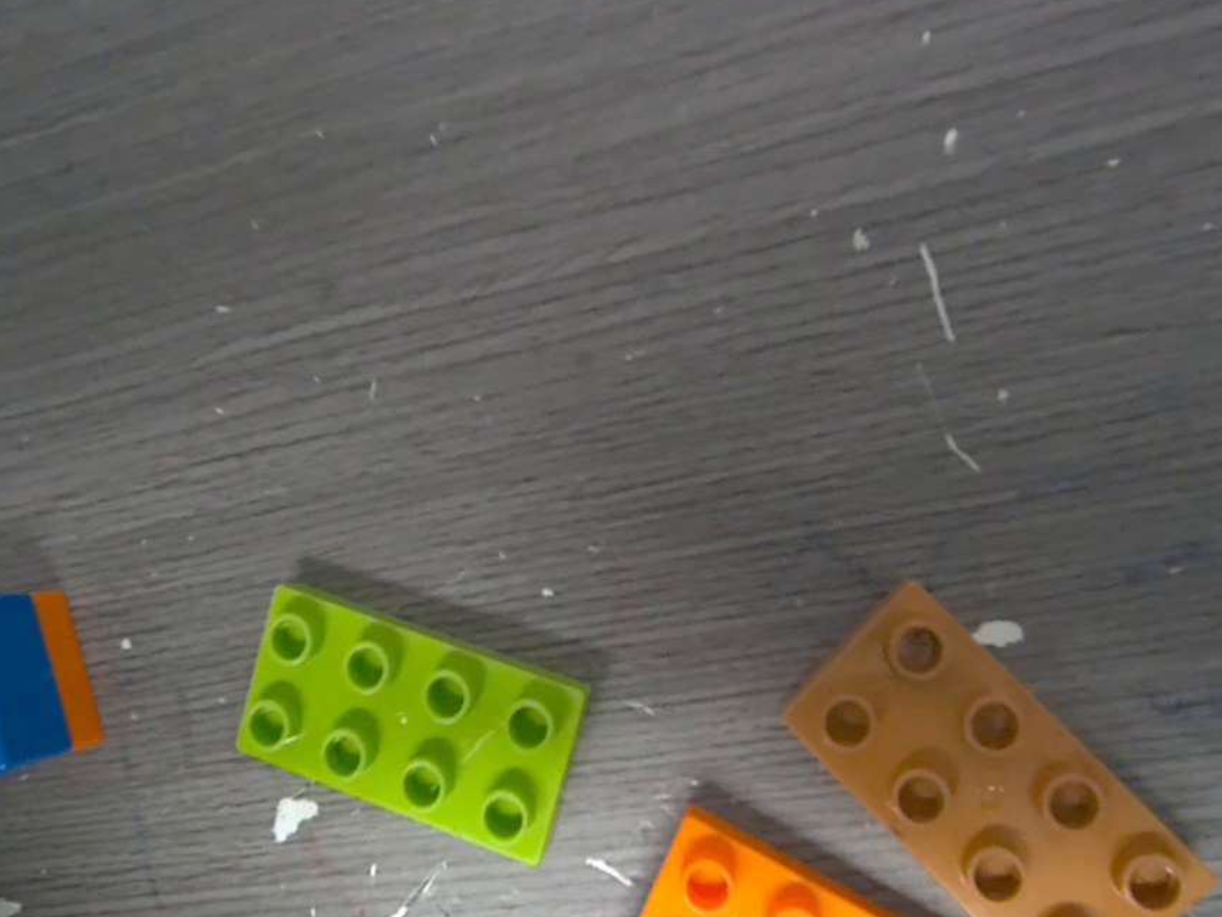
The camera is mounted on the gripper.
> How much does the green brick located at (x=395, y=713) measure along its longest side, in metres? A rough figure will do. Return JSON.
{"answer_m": 0.06}
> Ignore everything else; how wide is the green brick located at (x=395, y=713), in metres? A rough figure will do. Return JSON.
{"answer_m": 0.03}
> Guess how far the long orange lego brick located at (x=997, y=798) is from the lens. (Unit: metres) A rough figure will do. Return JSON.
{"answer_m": 0.16}
